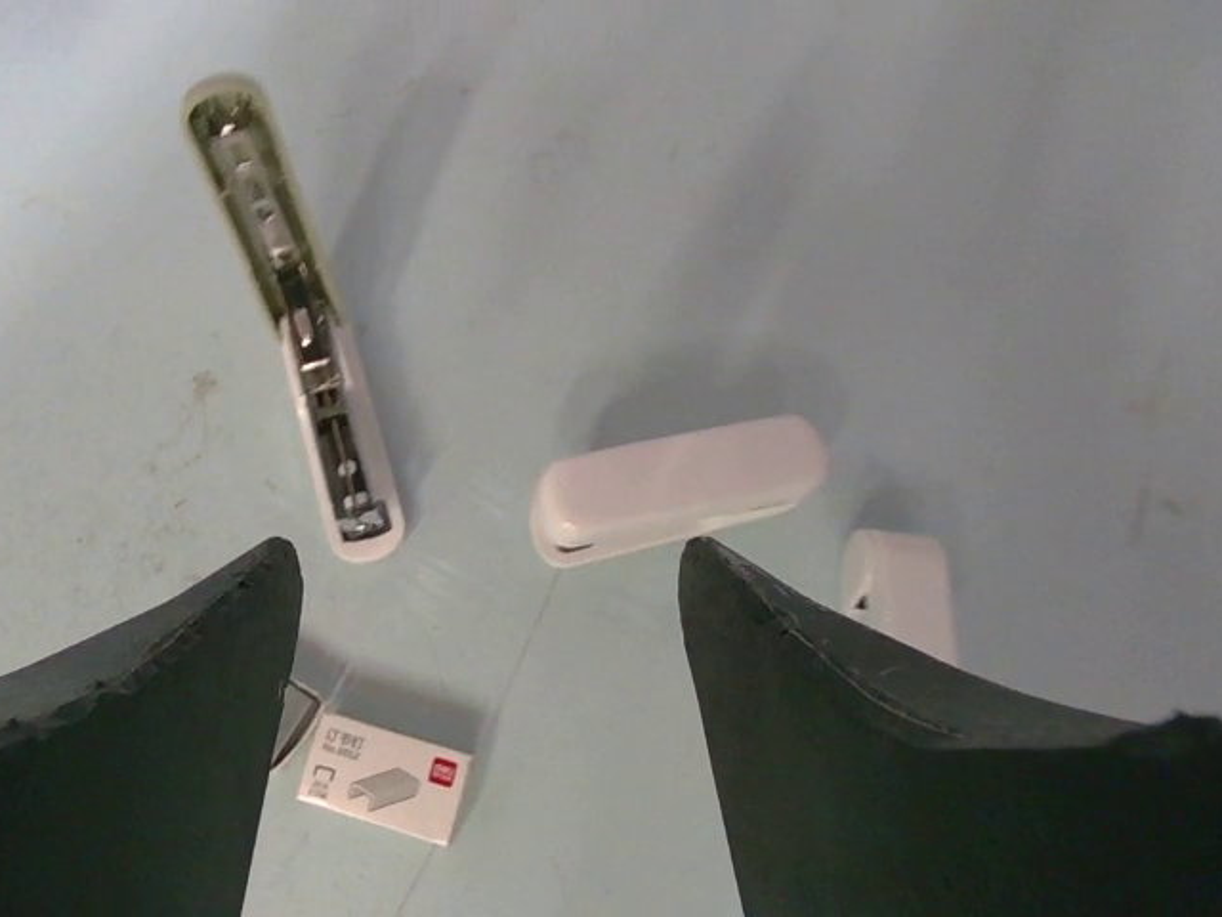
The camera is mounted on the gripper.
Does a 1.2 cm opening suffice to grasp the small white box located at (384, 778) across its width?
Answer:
No
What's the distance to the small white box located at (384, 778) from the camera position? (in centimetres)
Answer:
I'd estimate 27.6 cm.
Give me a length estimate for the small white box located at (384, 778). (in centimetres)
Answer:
I make the small white box located at (384, 778) about 5.4 cm.
